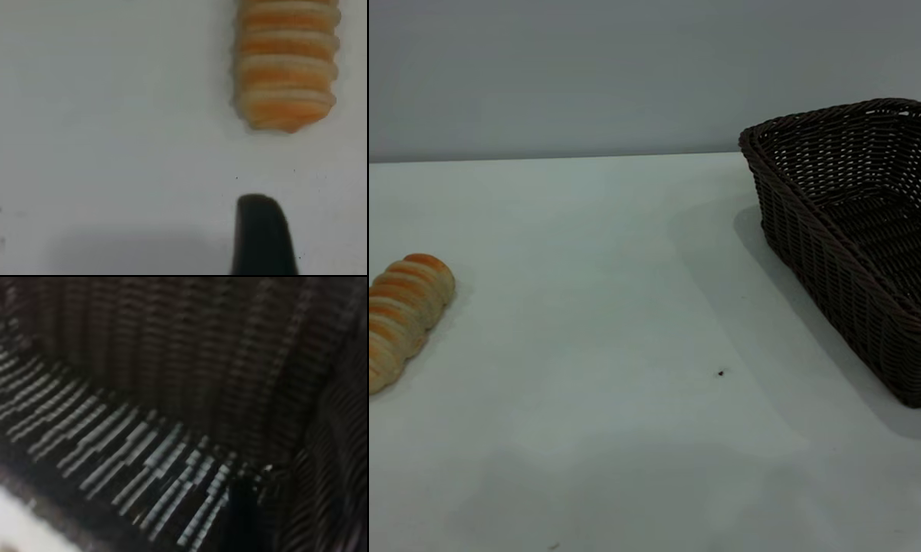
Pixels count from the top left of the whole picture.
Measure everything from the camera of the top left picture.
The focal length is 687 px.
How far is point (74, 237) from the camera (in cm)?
43.9
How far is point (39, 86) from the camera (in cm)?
46.4
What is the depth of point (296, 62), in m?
0.419
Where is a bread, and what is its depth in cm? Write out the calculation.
Location: (288, 19)
Edges: (235, 16), (338, 24)
Apparent size = √((338 - 235)² + (24 - 16)²) = 103 px
Real size ≈ 6.4 cm
Distance from the camera = focal length · real size / apparent size = 687 · 6.4 / 103 = 42.7 cm
